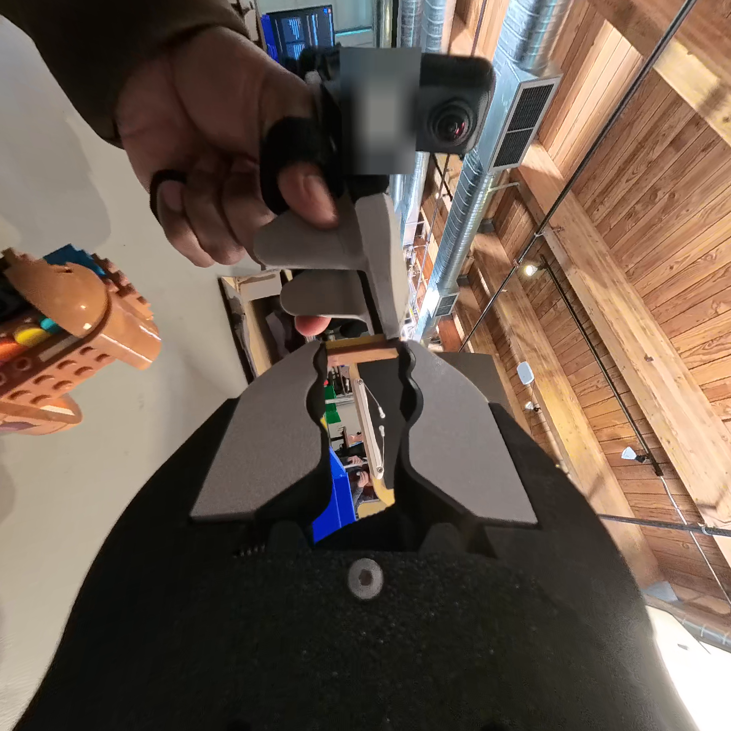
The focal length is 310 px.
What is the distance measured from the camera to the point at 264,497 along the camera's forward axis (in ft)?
0.216

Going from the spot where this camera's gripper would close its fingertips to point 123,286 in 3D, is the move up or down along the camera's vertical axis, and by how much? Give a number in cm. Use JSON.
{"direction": "up", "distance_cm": 2.2}

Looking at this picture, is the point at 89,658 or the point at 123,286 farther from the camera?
the point at 123,286

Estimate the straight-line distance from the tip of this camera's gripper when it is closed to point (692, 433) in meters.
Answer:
3.047

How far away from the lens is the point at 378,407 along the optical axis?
0.676 meters

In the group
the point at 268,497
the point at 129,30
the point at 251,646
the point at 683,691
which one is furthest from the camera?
the point at 683,691

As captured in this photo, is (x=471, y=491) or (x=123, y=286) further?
(x=123, y=286)

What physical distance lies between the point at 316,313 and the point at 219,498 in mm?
116

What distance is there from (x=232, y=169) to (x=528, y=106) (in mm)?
3145

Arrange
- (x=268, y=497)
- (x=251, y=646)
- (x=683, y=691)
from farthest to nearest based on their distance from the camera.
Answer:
(x=683, y=691)
(x=268, y=497)
(x=251, y=646)

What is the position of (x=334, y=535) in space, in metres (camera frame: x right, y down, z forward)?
(-0.015, 0.081, 0.146)

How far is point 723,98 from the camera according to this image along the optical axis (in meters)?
1.520

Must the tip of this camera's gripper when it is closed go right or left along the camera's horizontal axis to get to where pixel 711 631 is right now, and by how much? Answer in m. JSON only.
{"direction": "right", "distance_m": 2.019}

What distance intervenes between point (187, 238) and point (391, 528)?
167mm

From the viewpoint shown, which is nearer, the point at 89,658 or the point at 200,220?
the point at 89,658

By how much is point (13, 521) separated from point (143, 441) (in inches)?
3.19

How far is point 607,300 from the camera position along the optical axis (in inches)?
99.29

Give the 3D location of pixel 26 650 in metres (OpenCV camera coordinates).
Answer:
(-0.127, 0.107, 0.115)

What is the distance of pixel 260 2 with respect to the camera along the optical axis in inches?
179.91

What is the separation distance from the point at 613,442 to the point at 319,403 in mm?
4035

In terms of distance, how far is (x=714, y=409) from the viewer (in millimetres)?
2179

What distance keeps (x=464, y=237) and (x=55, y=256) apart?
4.101m

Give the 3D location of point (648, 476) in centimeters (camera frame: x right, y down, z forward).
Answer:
(261.7, 102.3, 283.6)

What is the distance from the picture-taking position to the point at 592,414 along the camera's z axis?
3325mm

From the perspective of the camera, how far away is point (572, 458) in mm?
3266

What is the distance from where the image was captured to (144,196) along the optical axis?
10.53 inches

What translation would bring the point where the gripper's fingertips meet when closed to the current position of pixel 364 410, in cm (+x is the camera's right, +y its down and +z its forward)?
(-0.1, 10.5, 51.3)
